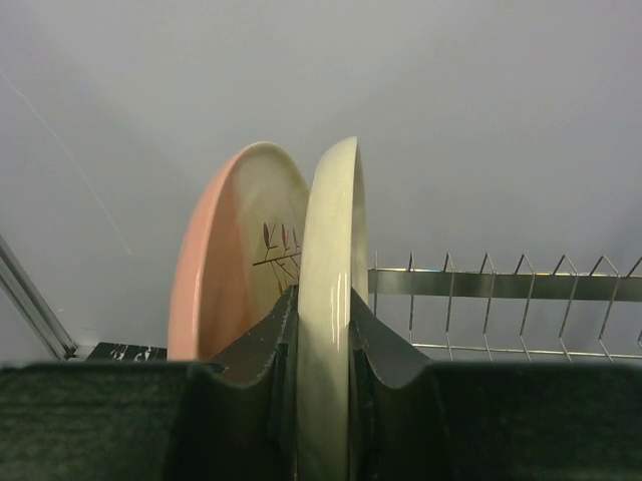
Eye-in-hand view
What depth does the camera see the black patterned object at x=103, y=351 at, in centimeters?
75.2 cm

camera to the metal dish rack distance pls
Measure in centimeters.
31.2 cm

